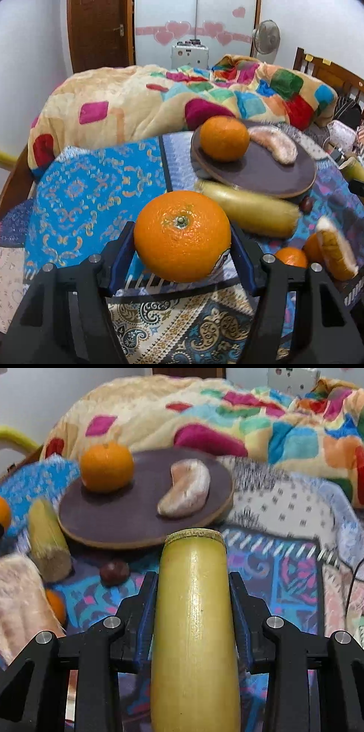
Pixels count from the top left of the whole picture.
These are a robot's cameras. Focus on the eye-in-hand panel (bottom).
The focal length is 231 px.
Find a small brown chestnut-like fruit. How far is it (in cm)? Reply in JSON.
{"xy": [115, 573], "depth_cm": 16.8}
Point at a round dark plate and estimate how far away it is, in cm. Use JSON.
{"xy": [131, 515], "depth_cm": 22.8}
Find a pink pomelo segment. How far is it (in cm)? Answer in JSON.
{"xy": [184, 492], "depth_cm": 21.3}
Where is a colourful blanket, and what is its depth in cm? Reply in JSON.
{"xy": [272, 426], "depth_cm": 46.6}
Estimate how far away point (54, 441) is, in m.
0.632
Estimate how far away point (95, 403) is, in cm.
64.1
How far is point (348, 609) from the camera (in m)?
0.280
